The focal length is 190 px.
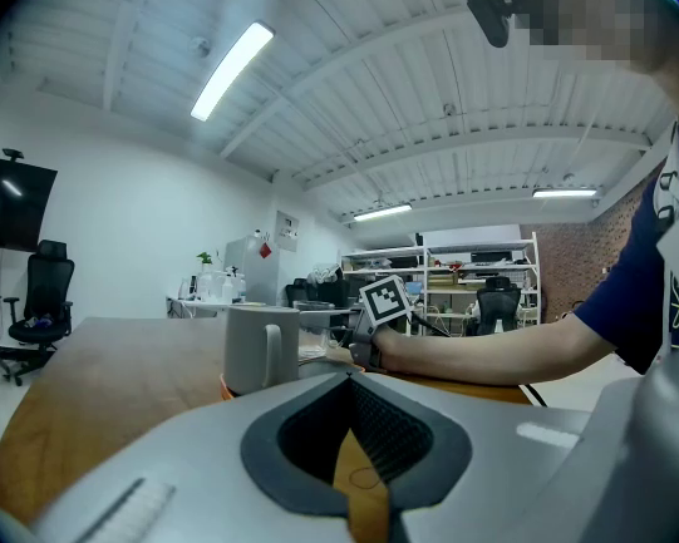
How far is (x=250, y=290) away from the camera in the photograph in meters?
2.061

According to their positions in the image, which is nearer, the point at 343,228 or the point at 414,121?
the point at 414,121

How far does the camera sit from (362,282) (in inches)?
144.65

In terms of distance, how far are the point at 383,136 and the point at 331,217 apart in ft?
7.492

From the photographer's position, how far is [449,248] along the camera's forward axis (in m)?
3.392

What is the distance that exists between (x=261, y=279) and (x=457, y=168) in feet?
10.853

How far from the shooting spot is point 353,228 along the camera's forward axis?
4.924m

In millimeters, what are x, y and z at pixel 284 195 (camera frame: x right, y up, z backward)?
(-964, 1347, -3154)

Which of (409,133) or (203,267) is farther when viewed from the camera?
(409,133)

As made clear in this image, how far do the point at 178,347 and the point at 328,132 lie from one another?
8.948 feet

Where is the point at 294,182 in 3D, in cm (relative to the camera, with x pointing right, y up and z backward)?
(-84.7, 168.0, -336.3)

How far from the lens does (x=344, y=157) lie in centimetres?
246.8

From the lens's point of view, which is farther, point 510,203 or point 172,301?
point 510,203

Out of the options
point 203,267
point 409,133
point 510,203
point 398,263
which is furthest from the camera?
point 398,263

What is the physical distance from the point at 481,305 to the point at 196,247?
11.715 ft

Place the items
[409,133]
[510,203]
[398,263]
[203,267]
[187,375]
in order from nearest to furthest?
1. [187,375]
2. [203,267]
3. [409,133]
4. [510,203]
5. [398,263]

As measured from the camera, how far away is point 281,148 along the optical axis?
2508 mm

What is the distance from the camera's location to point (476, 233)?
3910mm

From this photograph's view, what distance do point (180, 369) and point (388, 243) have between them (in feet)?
16.713

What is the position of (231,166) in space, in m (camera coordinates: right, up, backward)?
(-1.638, 1.624, -2.493)

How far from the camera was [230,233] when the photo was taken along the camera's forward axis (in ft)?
8.094

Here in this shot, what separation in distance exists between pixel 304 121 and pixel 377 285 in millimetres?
2605

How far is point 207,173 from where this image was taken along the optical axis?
2192mm
